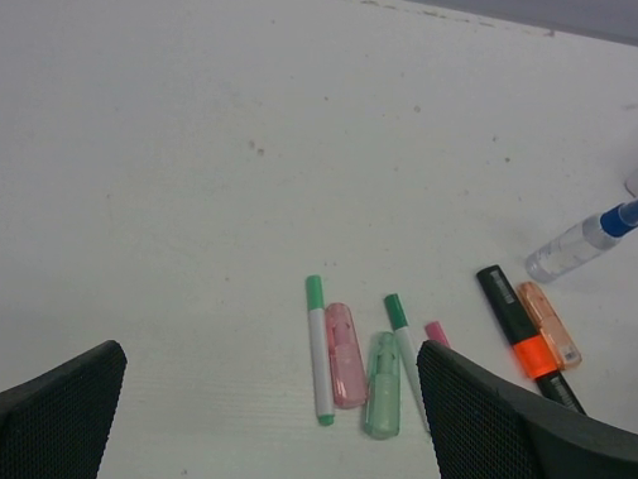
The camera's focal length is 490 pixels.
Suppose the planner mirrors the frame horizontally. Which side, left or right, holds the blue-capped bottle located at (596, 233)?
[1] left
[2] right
1
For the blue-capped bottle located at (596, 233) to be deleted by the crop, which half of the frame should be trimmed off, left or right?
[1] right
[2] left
1
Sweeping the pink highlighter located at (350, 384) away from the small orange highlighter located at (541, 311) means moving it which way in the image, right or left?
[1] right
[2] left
2
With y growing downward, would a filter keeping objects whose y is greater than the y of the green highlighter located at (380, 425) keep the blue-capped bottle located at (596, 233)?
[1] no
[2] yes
1
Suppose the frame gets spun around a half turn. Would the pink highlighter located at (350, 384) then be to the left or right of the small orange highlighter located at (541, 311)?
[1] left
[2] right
2
